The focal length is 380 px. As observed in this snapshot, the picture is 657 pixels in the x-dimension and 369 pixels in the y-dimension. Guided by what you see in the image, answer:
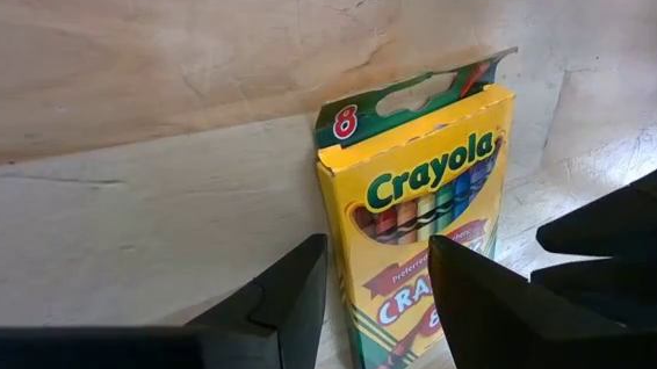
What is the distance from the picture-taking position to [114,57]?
0.066 metres

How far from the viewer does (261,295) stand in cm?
7.0

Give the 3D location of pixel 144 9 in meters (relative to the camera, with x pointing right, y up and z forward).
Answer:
(-0.032, 0.030, 0.066)

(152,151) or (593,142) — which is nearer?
(152,151)

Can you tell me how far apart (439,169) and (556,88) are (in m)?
0.080

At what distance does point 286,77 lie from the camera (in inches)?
3.33

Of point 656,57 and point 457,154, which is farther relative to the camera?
point 656,57

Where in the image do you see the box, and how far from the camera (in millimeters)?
(420, 203), 113 millimeters

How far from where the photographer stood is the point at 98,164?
0.234 ft

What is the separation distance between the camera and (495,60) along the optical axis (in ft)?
0.400

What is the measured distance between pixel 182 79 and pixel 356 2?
4.3 centimetres

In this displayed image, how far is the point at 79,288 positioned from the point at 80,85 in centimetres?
4.1

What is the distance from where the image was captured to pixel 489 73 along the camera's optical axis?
0.122 m

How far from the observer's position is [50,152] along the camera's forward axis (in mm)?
67

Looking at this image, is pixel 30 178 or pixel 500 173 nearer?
pixel 30 178

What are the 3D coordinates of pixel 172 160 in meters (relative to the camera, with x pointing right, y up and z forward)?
(-0.032, 0.005, 0.078)

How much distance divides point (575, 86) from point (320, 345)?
15.0 centimetres

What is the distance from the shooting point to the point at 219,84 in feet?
0.255
